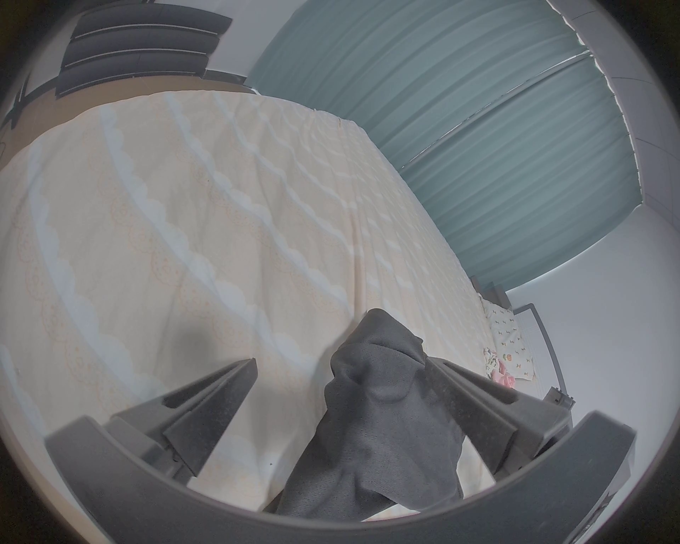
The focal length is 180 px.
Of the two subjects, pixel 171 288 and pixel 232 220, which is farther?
pixel 232 220

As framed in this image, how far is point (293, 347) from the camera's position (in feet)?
0.418

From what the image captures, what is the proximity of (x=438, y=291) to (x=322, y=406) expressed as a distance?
440 millimetres

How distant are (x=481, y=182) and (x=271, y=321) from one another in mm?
1685

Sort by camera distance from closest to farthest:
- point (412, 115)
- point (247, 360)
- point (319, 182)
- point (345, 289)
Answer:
point (247, 360) → point (345, 289) → point (319, 182) → point (412, 115)

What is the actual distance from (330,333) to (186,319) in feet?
0.365

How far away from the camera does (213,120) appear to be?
0.489 ft

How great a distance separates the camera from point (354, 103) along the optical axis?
108.5cm

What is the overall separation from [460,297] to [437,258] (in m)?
0.210

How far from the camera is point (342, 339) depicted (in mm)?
164

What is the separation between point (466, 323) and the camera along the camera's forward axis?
0.577 meters

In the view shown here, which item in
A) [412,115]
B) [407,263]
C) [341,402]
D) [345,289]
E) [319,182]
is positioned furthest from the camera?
[412,115]

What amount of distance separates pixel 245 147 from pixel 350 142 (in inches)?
18.87

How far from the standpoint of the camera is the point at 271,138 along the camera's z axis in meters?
0.220

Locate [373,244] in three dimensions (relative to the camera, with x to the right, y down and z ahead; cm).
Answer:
(5.6, -4.5, 29.3)

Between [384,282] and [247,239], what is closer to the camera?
[247,239]

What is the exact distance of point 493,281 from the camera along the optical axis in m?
1.582

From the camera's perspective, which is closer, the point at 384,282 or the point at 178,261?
the point at 178,261

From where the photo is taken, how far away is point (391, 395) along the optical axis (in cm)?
11.9

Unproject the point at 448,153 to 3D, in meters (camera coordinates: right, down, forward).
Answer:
(0.814, -0.876, 1.083)

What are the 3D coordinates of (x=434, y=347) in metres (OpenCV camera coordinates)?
(0.178, 0.140, 0.302)

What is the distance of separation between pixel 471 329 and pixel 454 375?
0.751 metres

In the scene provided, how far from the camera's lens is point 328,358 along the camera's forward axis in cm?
14.4
